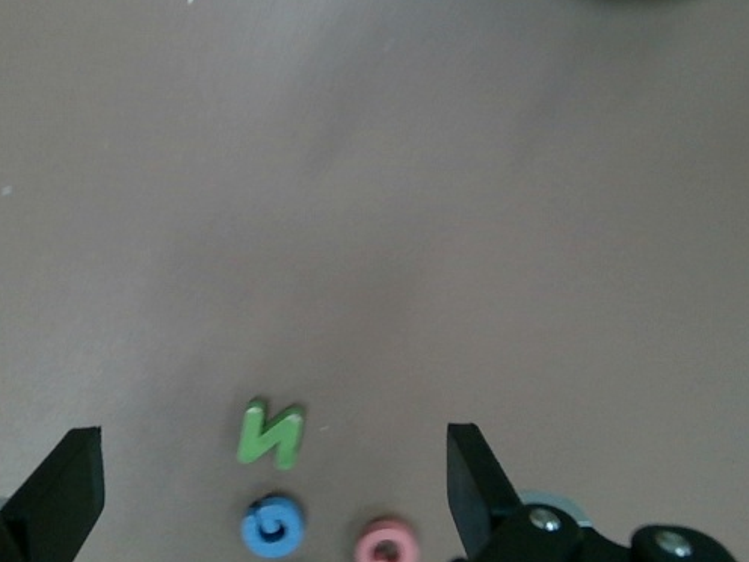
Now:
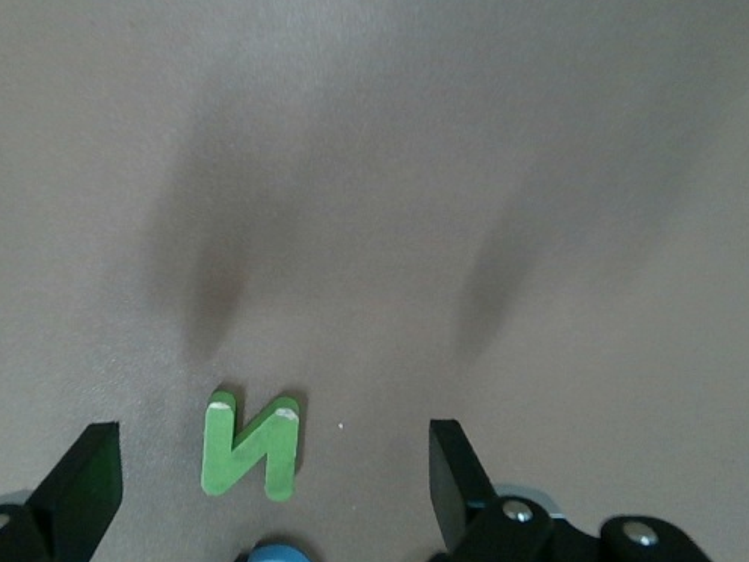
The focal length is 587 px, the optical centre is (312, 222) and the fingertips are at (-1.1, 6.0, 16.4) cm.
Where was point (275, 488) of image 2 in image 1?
[283, 461]
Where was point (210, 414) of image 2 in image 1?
[248, 415]
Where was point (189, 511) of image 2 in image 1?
[226, 472]
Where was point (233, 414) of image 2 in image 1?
[262, 414]
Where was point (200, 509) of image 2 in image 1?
[233, 471]
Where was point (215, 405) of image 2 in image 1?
[251, 409]
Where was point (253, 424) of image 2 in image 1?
[273, 422]
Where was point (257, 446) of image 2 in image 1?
[275, 435]
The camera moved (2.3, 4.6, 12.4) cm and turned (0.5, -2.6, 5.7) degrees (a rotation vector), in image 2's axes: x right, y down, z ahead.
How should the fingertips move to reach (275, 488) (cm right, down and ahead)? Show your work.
Match in image 1: (283, 461)
Lens distortion: small
Corrected for the turn = (283, 461) rotated by (-0.5, 2.6, -5.7) degrees = (334, 467)
Disparity in x = 334 - 275 = 59 px
Pixels from centre = 334 - 312 = 22 px
Depth = (focal length * move right - pixels from centre * move ahead) / disparity = (587 * 2.3 - 22 * 12.4) / 59 = (1350.1 - 272.8) / 59 = 1077.3 / 59 = 18.3 cm
Right of the camera = (x - centre x) * depth / focal length = (275 - 312) * 18.3 / 587 = -1.2 cm
Down from the camera = (y - centre y) * depth / focal length = (488 - 222) * 18.3 / 587 = 8.3 cm
From the fingertips = (right, down, depth) - fingertips = (-1.2, 8.3, 18.3) - (-1.1, 6.0, 16.4) = (-0.1, 2.3, 1.9) cm
Between the fingers? no
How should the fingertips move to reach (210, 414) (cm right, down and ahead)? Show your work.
Match in image 1: (248, 415)
Lens distortion: small
Corrected for the turn = (248, 415) rotated by (-0.5, 2.6, -5.7) degrees = (294, 424)
Disparity in x = 294 - 210 = 84 px
Pixels from centre = 294 - 312 = -18 px
Depth = (focal length * move right - pixels from centre * move ahead) / disparity = (587 * 2.3 - (-18) * 12.4) / 84 = (1350.1 - (-223.2)) / 84 = 1573.3 / 84 = 18.7 cm
Right of the camera = (x - centre x) * depth / focal length = (210 - 312) * 18.7 / 587 = -3.2 cm
Down from the camera = (y - centre y) * depth / focal length = (414 - 222) * 18.7 / 587 = 6.1 cm
From the fingertips = (right, down, depth) - fingertips = (-3.2, 6.1, 18.7) - (-1.1, 6.0, 16.4) = (-2.1, 0.1, 2.3) cm
Between the fingers? no
